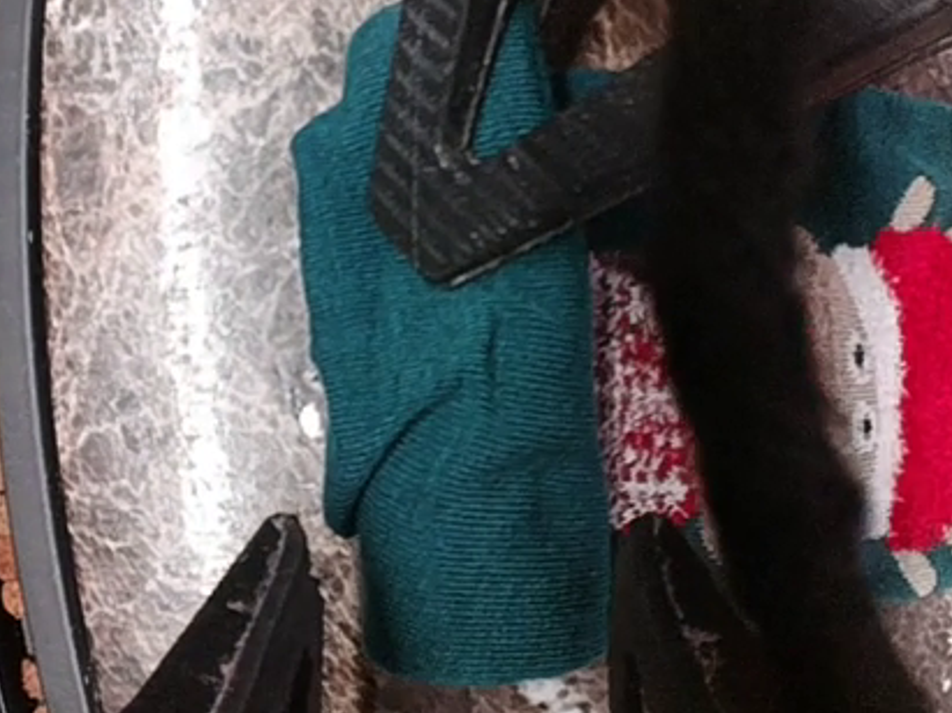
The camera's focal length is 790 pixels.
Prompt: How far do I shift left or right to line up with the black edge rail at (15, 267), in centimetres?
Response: 7.3 cm to the left

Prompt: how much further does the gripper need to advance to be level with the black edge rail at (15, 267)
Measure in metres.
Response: 0.045 m

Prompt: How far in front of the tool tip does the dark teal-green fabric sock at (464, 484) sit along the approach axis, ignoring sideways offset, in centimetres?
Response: 1.2 cm

